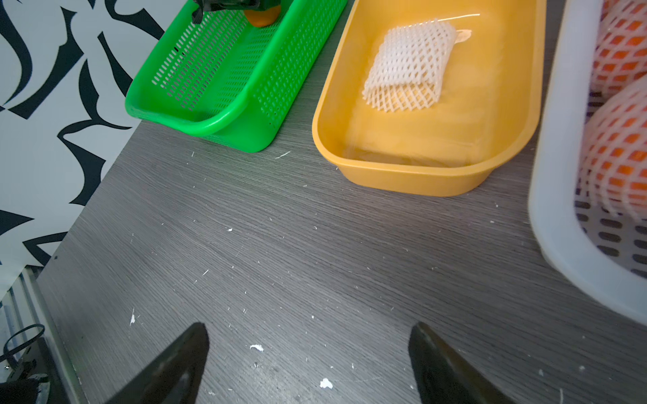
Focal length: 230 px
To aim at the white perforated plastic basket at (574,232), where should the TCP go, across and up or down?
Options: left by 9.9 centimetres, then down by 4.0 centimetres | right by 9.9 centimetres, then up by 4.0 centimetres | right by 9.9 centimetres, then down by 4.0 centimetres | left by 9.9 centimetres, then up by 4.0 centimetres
right by 9.9 centimetres, then up by 4.0 centimetres
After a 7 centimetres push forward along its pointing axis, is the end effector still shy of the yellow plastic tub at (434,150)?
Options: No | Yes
Yes
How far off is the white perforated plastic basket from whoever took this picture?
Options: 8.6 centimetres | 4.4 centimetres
8.6 centimetres
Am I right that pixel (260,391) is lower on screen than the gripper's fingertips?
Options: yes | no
yes
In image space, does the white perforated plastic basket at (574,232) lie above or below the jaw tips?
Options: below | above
above
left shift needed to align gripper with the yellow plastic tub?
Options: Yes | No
No
